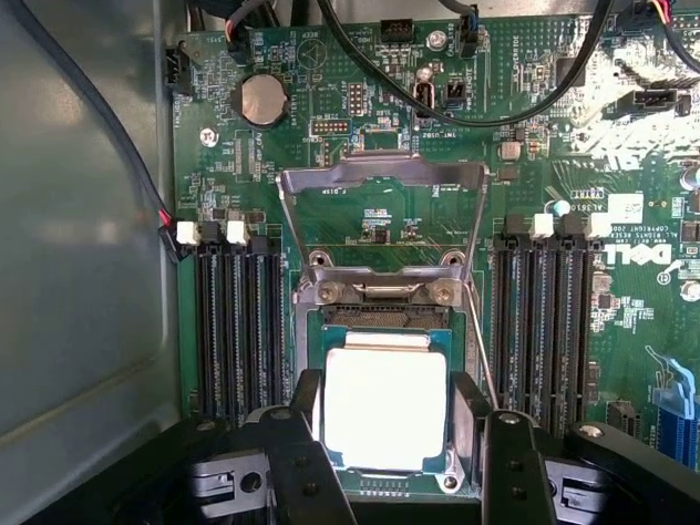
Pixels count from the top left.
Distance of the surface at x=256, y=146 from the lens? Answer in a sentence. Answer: The distance from the camera to the surface at x=256, y=146 is 185 millimetres.
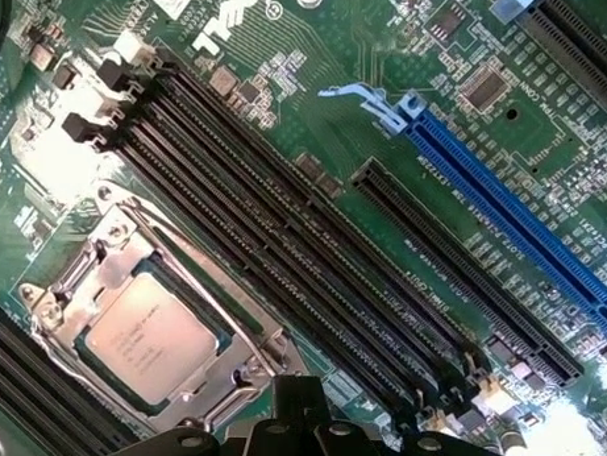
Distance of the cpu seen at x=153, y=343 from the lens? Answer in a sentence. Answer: The distance from the camera to the cpu seen at x=153, y=343 is 182 millimetres.
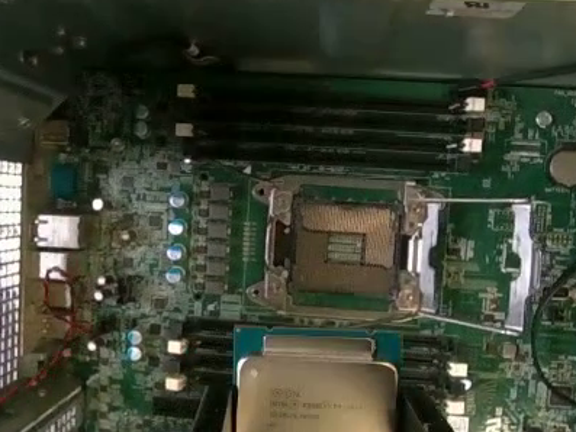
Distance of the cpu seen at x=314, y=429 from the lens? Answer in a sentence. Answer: The distance from the camera to the cpu seen at x=314, y=429 is 136 millimetres.
